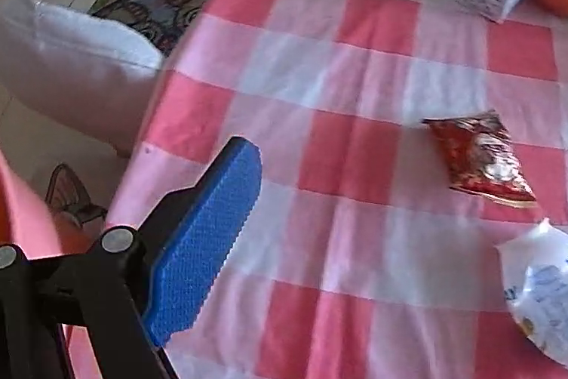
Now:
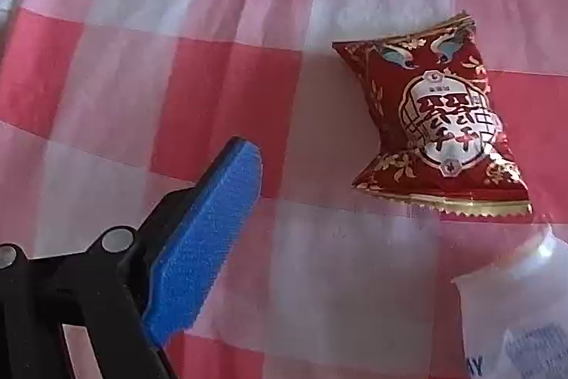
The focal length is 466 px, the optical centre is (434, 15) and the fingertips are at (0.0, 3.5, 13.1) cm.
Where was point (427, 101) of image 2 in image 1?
[484, 146]
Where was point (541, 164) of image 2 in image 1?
[538, 190]
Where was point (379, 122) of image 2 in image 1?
[451, 163]
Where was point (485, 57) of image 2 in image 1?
[508, 131]
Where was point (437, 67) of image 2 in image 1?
[486, 132]
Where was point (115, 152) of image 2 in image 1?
[270, 175]
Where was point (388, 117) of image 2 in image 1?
[460, 157]
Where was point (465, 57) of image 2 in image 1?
[499, 129]
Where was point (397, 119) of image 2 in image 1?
[466, 157]
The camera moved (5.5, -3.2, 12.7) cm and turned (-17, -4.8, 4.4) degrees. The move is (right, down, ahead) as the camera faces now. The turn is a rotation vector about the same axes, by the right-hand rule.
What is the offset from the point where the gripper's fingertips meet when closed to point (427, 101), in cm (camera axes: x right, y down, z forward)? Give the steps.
Same point in image 1: (484, 146)
Lens distortion: small
Without the rotation = (484, 146) rotated by (17, 4.8, -4.4) degrees = (526, 0)
Disparity in y = 0 - 101 = -101 px
Pixels from centre = 0 - 15 = -15 px
Depth = (focal length * move down - pixels from centre * move ahead) / disparity = (466 * (-3.2) - (-15) * 12.7) / (-101) = (-1491.2 - (-190.5)) / (-101) = -1300.7 / (-101) = 12.9 cm
Right of the camera = (x - centre x) * depth / focal length = (427 - 434) * 12.9 / 466 = -0.2 cm
Down from the camera = (y - centre y) * depth / focal length = (101 - 15) * 12.9 / 466 = 2.4 cm
From the fingertips = (right, down, depth) - fingertips = (-0.2, 2.4, 12.9) - (0.0, 3.5, 13.1) = (-0.2, -1.1, -0.2) cm
If I closed now, would that point be between the fingertips? maybe
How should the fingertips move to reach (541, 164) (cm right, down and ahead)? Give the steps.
Same point in image 1: (538, 190)
Lens distortion: too large to triangulate
Estimated depth ≈ 15.8 cm
Right of the camera ≈ 3.8 cm
Down from the camera ≈ 5.4 cm
From the fingertips = (right, down, depth) - fingertips = (3.8, 5.4, 15.8) - (0.0, 3.5, 13.1) = (3.8, 1.9, 2.7) cm
If I closed now, would that point be between the fingertips? no
